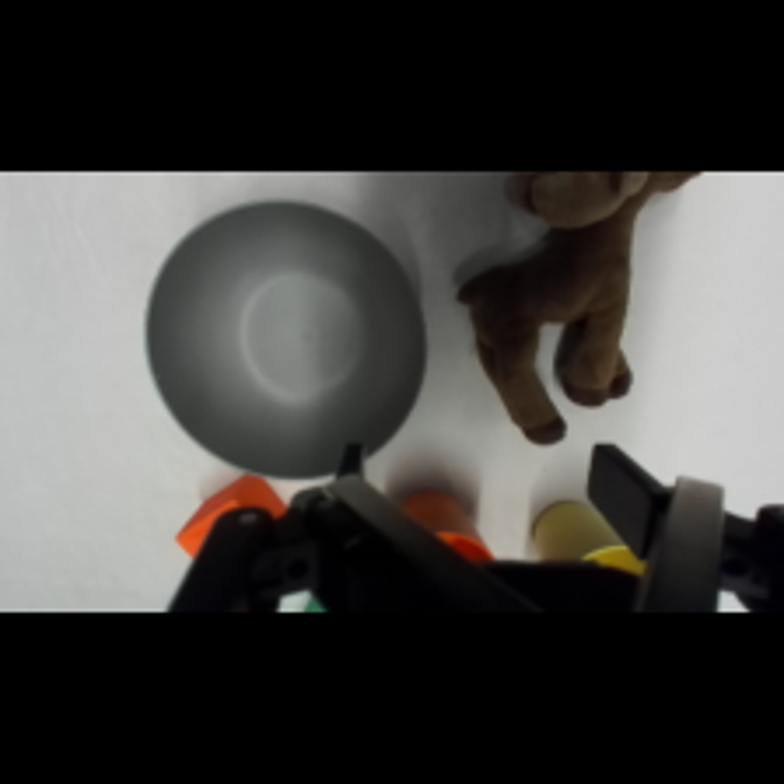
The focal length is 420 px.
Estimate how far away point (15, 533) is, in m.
0.355
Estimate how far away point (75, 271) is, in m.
0.306
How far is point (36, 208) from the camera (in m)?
0.296
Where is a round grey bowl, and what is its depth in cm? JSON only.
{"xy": [281, 337], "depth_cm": 31.9}
